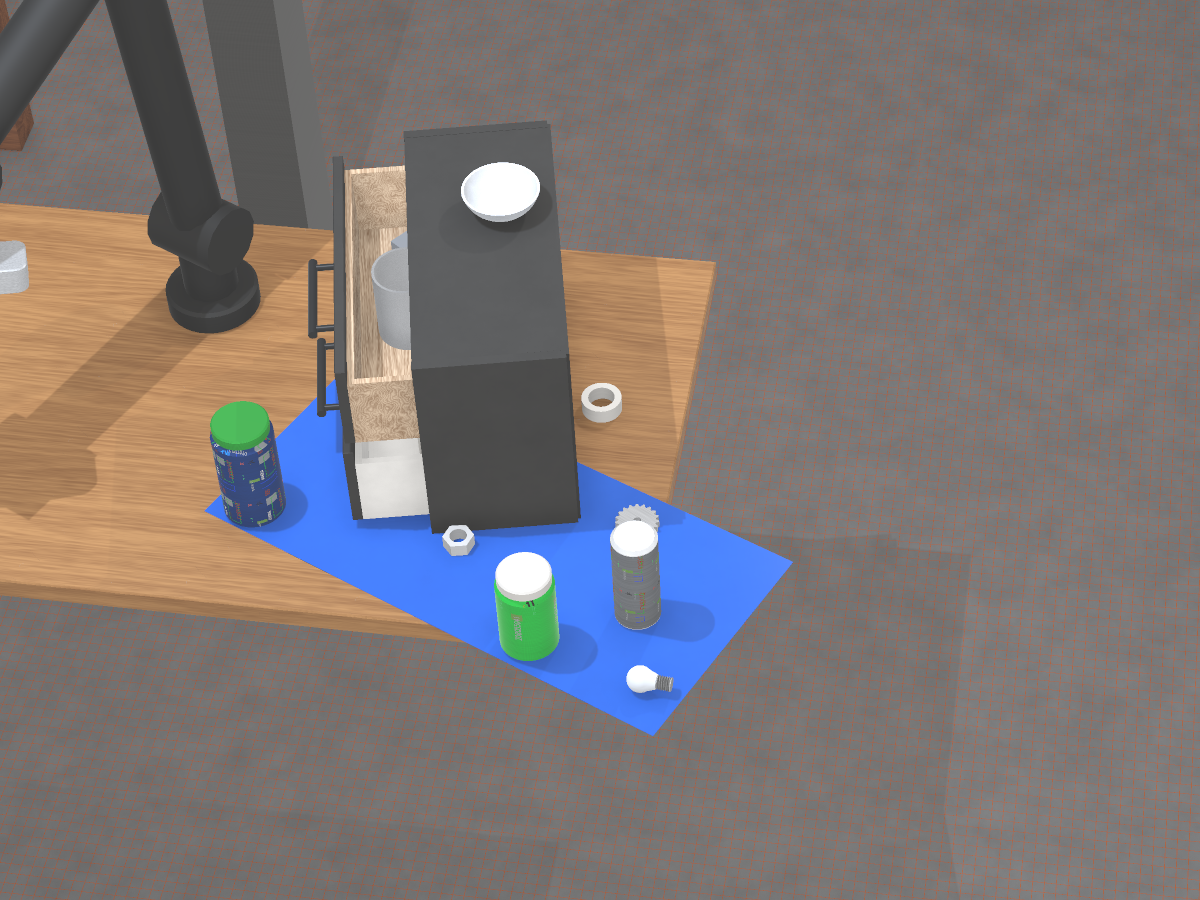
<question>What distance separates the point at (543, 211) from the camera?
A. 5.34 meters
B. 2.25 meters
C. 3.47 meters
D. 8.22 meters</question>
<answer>C.</answer>
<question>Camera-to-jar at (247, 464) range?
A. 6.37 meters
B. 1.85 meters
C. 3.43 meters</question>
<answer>C.</answer>
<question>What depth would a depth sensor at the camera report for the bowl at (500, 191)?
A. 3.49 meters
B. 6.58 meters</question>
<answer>A.</answer>
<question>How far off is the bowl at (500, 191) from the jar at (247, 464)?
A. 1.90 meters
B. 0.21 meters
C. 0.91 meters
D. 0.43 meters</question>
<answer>D.</answer>
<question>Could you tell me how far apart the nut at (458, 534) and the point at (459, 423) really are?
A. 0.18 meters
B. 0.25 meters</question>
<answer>A.</answer>
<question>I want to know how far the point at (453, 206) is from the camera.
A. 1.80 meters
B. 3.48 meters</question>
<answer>B.</answer>
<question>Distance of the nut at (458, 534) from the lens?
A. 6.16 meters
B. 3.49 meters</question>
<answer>B.</answer>
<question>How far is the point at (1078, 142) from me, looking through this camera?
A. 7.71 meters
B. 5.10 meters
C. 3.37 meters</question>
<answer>B.</answer>
